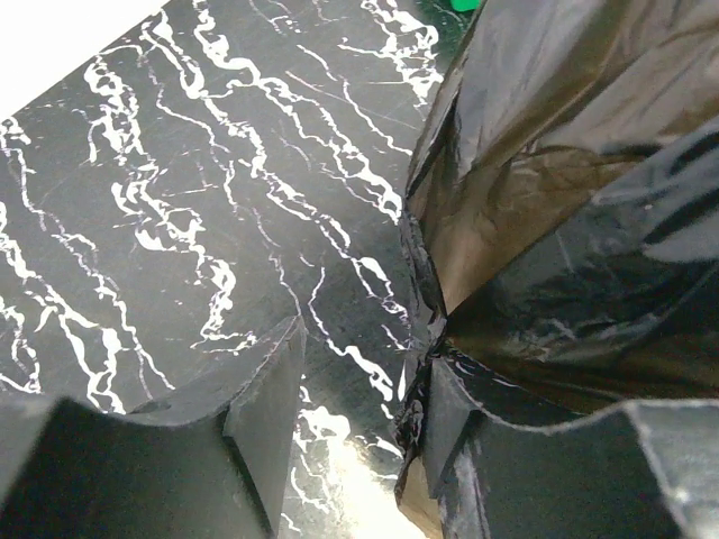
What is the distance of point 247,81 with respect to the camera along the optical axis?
406mm

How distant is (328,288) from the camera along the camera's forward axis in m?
0.361

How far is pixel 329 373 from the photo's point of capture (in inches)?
13.64

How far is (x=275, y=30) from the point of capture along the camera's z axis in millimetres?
416

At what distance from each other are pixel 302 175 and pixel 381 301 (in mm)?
130

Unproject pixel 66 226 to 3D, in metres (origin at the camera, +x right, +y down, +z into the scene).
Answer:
(-0.262, -0.042, 0.385)

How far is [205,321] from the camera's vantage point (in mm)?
361

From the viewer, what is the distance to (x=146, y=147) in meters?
0.397

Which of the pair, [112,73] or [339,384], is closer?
[339,384]

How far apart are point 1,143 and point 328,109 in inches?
12.16

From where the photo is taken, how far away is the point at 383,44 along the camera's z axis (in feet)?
1.333

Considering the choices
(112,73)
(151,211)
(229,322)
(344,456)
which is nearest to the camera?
(344,456)

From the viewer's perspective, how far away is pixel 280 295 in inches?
14.23

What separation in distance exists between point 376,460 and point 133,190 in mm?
311

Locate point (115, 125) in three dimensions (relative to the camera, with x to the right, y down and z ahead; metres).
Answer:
(-0.229, -0.138, 0.404)

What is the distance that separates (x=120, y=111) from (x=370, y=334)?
12.28 inches

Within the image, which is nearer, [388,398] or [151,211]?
[388,398]

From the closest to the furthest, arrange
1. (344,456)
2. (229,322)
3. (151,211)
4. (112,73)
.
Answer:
(344,456) → (229,322) → (151,211) → (112,73)

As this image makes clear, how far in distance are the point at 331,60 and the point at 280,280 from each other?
0.212 m

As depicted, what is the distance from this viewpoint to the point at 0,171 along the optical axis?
400 millimetres

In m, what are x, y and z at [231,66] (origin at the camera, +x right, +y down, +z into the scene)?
(-0.122, -0.195, 0.410)

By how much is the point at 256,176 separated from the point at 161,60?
159 mm
